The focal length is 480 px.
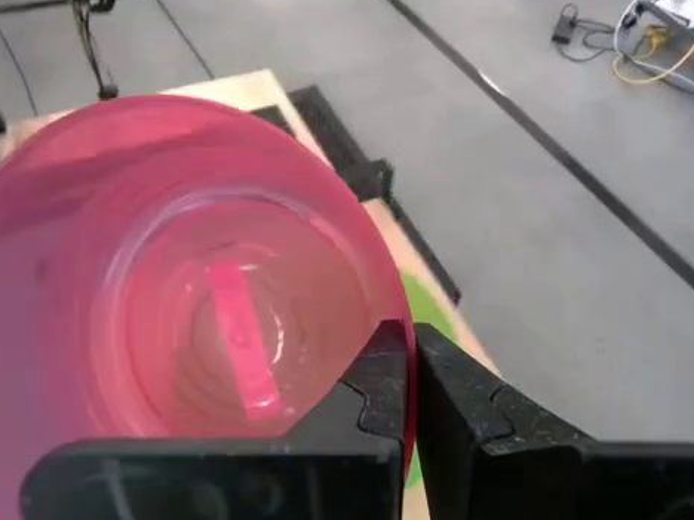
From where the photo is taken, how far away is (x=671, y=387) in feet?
4.26

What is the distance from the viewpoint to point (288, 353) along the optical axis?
0.14 meters

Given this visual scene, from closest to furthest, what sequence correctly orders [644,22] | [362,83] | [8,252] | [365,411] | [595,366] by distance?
1. [365,411]
2. [8,252]
3. [595,366]
4. [362,83]
5. [644,22]

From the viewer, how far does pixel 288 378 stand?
0.472 ft

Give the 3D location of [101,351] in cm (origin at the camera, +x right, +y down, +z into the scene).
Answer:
(-7.4, 2.8, 14.5)

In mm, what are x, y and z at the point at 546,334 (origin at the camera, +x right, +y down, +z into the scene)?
(585, 218, 1375)

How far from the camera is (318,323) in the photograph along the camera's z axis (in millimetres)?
142

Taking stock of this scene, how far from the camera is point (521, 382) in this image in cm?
127.6

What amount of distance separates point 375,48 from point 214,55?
741mm

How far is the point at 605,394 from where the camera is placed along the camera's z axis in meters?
1.27

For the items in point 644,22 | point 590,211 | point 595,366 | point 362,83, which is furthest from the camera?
point 644,22

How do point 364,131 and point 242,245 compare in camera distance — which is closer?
point 242,245

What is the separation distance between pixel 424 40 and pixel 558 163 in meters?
0.95

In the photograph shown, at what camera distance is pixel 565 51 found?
2340 mm

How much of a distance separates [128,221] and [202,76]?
2052mm

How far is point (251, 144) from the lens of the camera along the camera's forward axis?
0.13 m

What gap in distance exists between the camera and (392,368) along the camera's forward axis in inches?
3.09

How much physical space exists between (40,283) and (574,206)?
1.83 metres

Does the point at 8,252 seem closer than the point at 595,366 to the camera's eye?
Yes

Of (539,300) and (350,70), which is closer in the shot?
(539,300)

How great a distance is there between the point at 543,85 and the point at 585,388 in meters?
1.48

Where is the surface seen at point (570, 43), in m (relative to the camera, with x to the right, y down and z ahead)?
(1.148, -1.113, 2.392)

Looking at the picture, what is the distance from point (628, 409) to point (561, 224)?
0.66 meters
